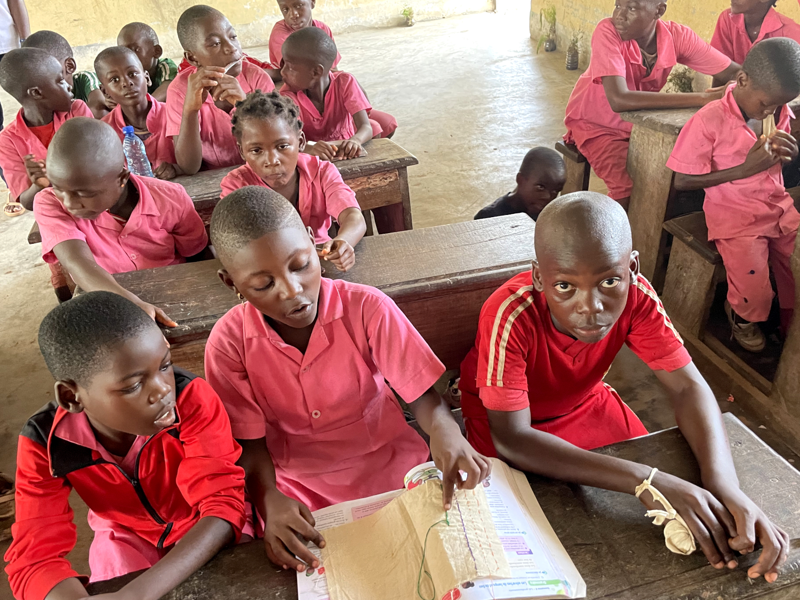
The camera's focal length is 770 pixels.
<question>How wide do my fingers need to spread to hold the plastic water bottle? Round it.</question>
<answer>To fit around the plastic water bottle, the fingers should spread 7 cm.</answer>
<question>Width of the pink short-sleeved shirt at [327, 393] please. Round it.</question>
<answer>The width of the pink short-sleeved shirt at [327, 393] is 45 cm.</answer>
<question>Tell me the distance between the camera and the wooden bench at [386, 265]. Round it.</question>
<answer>In this image, the depth of the wooden bench at [386, 265] is roughly 192 cm.</answer>
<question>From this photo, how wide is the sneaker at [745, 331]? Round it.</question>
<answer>Width-wise, the sneaker at [745, 331] comes in at 8 cm.</answer>
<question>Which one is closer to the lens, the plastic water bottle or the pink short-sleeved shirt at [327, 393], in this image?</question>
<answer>Of the pink short-sleeved shirt at [327, 393] and the plastic water bottle, the one nearer the lens is the pink short-sleeved shirt.</answer>
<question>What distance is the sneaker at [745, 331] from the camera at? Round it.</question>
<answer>The sneaker at [745, 331] appears at a camera distance of 232 cm.</answer>
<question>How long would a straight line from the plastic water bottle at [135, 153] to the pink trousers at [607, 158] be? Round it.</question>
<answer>Measured point to point, the plastic water bottle at [135, 153] and the pink trousers at [607, 158] are 170 cm apart.</answer>
